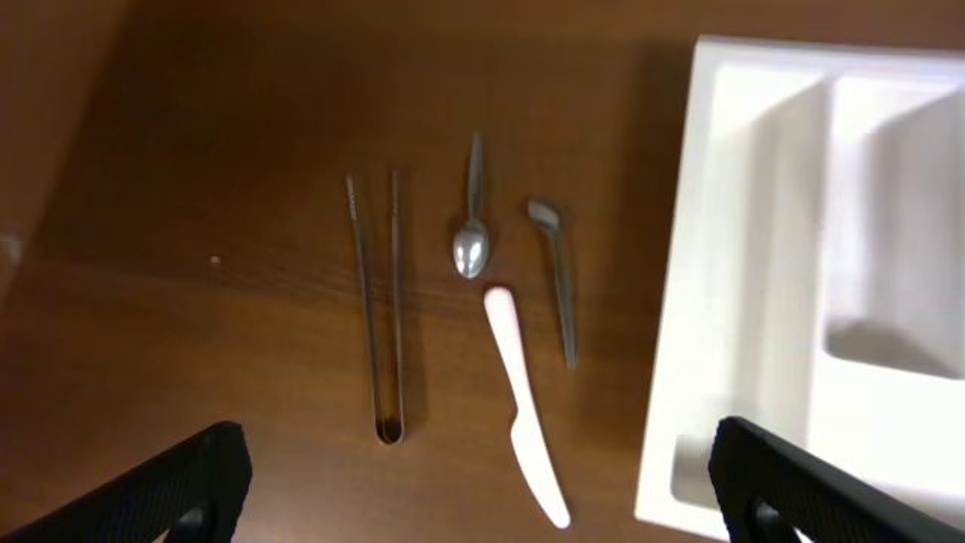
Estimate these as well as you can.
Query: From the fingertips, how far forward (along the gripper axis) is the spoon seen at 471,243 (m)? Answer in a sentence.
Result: To be level with the spoon seen at 471,243, the gripper must still advance 0.278 m.
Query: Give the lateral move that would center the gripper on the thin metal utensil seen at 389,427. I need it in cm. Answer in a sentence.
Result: The TCP must translate sideways to align with the thin metal utensil seen at 389,427, by 7.1 cm to the left.
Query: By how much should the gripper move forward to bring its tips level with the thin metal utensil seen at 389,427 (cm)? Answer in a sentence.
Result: The remaining forward travel before the fingers are even with the thin metal utensil seen at 389,427 is 20.7 cm.
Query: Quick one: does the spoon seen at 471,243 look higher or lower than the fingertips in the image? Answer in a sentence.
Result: In the image, the spoon seen at 471,243 appears higher than the fingertips.
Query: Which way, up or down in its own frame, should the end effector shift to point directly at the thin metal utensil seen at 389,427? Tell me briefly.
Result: You'd move down.
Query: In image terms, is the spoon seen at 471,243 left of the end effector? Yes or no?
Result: Yes.
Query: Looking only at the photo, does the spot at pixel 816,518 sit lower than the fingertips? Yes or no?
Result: Yes.
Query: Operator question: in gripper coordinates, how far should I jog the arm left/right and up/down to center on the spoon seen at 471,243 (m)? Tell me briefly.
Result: It's 0.010 m to the left and 0.074 m down.
